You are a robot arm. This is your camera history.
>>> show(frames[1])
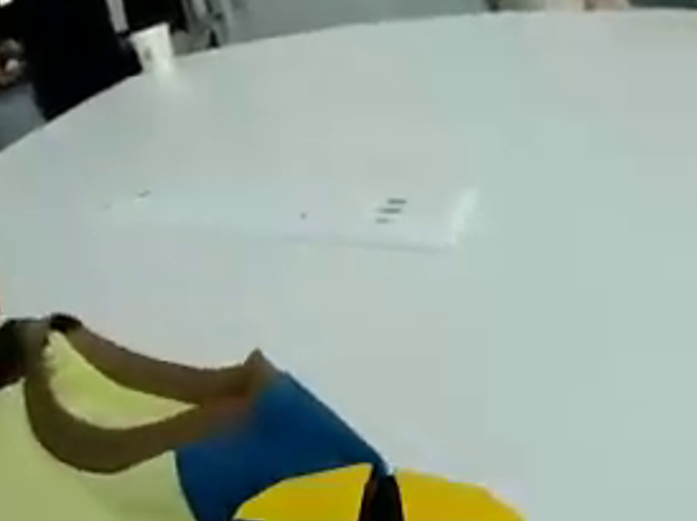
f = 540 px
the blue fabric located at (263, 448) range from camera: 167 mm.
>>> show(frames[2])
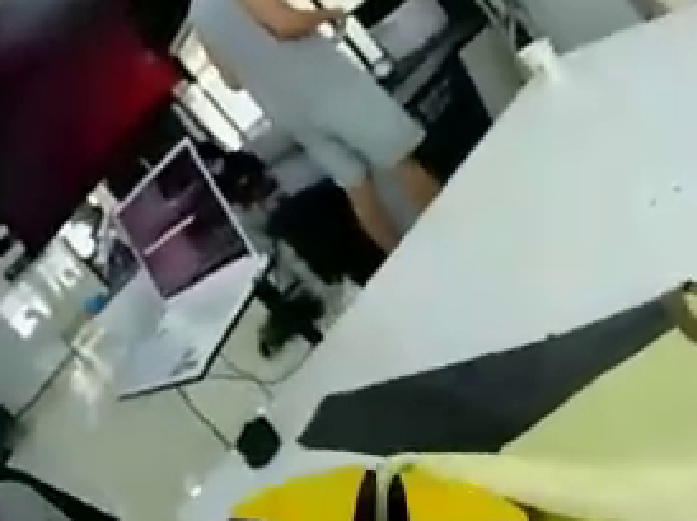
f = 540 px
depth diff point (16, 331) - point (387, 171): 3132 mm.
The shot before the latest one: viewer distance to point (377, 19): 2410 mm.
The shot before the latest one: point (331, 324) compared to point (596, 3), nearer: Point (331, 324).
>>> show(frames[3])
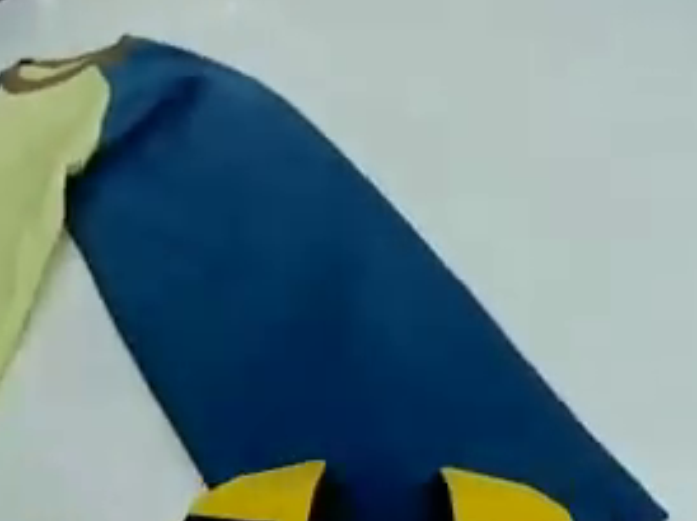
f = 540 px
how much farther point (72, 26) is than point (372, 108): 244 mm.
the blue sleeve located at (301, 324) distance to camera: 166 mm.
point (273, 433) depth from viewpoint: 138 mm.
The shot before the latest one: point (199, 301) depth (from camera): 975 mm.
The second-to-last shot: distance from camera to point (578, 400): 411 mm.
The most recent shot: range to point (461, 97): 270 mm.
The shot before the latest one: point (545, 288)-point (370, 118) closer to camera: Point (545, 288).
